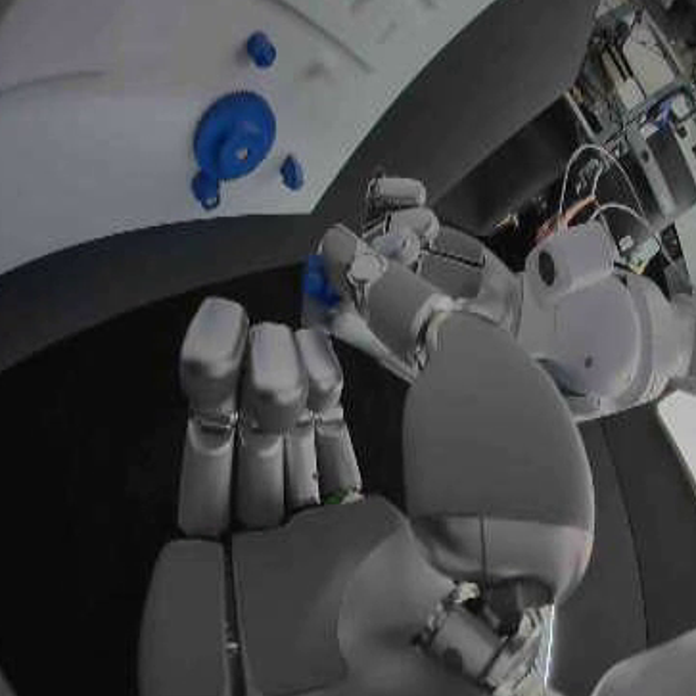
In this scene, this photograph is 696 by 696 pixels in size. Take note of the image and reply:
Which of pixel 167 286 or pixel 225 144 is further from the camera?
pixel 167 286

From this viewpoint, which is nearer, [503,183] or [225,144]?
[225,144]

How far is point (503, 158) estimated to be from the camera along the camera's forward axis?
1.072 metres

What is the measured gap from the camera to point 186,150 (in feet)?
0.462

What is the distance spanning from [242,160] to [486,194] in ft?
4.760

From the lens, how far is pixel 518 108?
1.115 feet

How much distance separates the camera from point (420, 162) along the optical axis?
0.383 metres

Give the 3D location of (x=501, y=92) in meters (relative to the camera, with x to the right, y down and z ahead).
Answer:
(0.229, -0.314, 0.277)

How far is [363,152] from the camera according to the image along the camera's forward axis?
28.5 centimetres

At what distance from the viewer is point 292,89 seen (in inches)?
5.95

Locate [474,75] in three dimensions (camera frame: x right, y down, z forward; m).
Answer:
(0.151, -0.270, 0.226)

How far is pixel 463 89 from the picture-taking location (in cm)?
24.4

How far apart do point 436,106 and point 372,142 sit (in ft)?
0.305

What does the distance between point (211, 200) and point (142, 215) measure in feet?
0.191

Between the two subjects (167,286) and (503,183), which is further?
(503,183)

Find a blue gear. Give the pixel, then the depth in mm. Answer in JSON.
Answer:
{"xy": [236, 133], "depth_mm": 138}

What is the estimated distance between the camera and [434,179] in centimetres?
47.9

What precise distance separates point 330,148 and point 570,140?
53.60 inches
